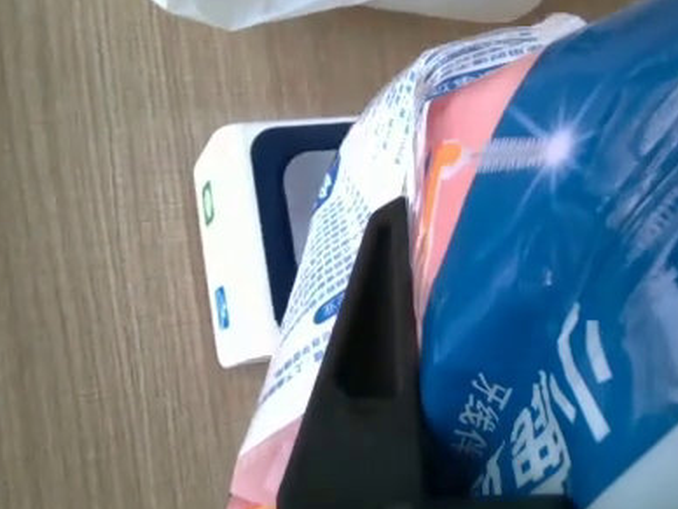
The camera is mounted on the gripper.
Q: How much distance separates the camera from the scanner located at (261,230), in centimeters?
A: 22.3 centimeters.
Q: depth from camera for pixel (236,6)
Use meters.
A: 0.252 meters.
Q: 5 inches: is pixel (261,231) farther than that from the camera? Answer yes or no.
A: Yes.
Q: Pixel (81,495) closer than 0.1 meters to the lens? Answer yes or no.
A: No.
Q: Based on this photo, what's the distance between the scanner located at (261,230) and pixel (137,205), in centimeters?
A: 7.7 centimeters.
